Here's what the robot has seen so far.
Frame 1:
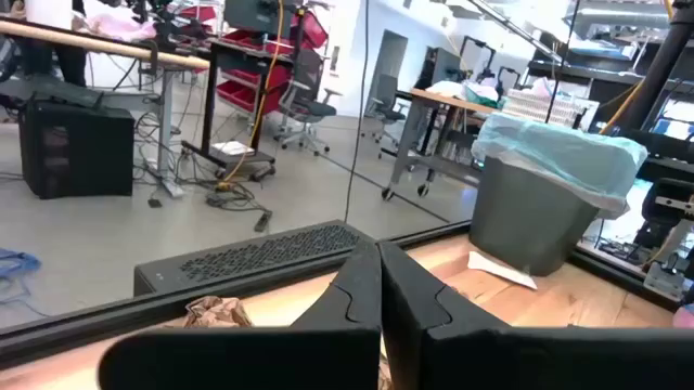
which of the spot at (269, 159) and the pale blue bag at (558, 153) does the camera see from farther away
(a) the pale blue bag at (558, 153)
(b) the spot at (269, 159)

(b) the spot at (269, 159)

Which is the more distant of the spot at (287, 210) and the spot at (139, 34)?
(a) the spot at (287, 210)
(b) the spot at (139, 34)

(a) the spot at (287, 210)

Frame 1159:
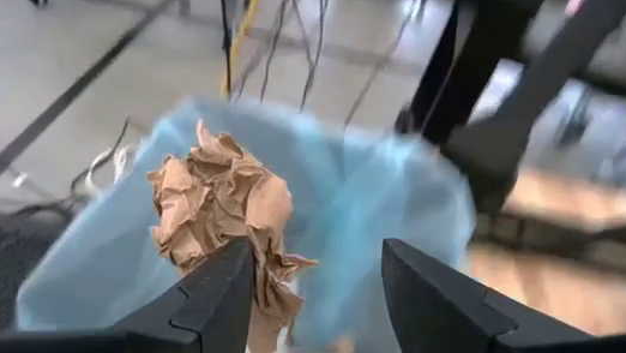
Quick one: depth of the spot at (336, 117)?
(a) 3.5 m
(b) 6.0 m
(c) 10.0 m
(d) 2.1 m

(d) 2.1 m

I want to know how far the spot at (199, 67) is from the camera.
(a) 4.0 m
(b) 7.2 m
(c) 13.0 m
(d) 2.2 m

(d) 2.2 m

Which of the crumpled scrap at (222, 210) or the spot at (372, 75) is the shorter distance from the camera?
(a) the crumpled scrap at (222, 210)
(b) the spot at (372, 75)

(a) the crumpled scrap at (222, 210)

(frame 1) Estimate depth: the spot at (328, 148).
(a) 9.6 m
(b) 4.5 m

(b) 4.5 m

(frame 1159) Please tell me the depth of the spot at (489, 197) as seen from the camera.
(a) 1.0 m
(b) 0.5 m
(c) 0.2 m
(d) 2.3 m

(b) 0.5 m

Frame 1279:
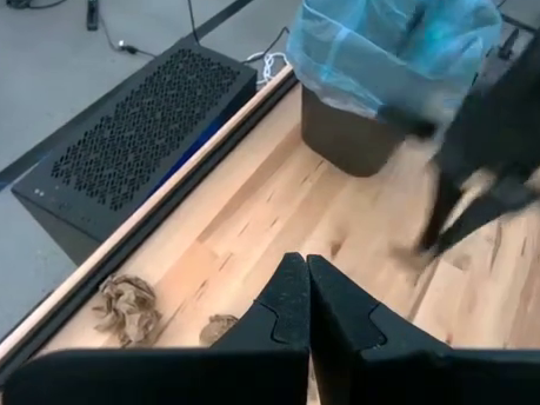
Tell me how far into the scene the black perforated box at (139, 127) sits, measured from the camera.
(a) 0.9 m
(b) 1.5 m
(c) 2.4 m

(a) 0.9 m

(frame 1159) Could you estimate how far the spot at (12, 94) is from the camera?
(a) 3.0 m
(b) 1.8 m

(b) 1.8 m

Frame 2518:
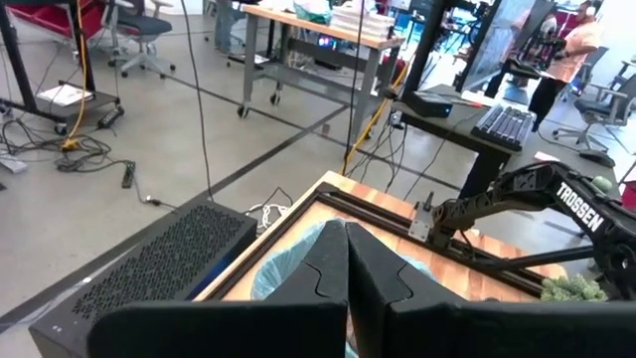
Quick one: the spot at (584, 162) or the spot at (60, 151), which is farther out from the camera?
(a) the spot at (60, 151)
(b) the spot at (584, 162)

(a) the spot at (60, 151)

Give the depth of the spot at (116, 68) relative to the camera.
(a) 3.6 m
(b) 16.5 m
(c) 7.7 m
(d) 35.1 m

(a) 3.6 m

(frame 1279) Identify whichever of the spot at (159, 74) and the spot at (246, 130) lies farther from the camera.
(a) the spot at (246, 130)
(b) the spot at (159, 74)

(b) the spot at (159, 74)

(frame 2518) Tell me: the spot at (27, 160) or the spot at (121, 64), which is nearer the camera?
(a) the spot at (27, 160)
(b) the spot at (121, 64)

(a) the spot at (27, 160)

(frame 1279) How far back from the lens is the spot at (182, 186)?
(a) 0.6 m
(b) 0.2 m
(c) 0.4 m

(a) 0.6 m

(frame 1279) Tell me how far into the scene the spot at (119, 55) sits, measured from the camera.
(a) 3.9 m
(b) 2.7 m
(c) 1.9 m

(c) 1.9 m

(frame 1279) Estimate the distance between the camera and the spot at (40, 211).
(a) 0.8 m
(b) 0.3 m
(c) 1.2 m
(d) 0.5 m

(a) 0.8 m

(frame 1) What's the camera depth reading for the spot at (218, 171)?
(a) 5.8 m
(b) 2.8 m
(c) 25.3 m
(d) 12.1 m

(b) 2.8 m

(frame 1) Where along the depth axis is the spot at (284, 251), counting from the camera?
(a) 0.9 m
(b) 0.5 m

(a) 0.9 m

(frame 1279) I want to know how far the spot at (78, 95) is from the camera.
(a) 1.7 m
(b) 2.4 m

(a) 1.7 m

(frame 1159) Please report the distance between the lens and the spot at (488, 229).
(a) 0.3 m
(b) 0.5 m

(b) 0.5 m

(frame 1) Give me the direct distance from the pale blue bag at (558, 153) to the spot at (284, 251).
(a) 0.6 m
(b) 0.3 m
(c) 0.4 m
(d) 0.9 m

(a) 0.6 m

